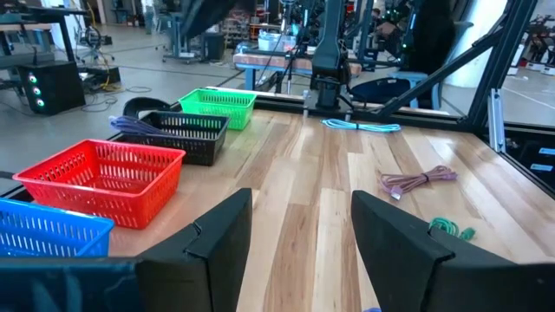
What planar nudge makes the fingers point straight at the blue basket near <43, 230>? Needs 0.235 m left and 0.100 m down to point at the blue basket near <43, 230>.
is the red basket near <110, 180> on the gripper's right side no
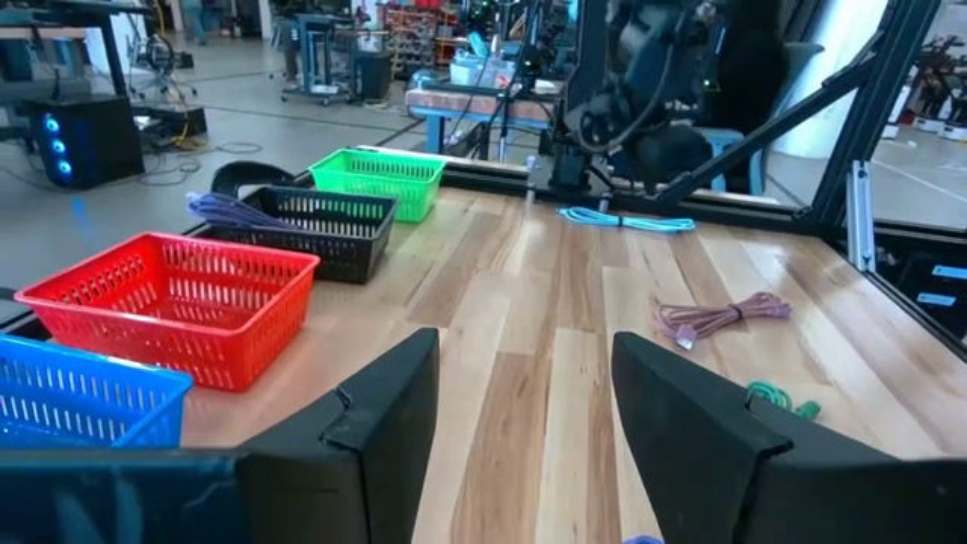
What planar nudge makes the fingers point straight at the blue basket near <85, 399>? Needs 0.228 m left and 0.097 m down to point at the blue basket near <85, 399>.
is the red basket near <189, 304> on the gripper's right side no
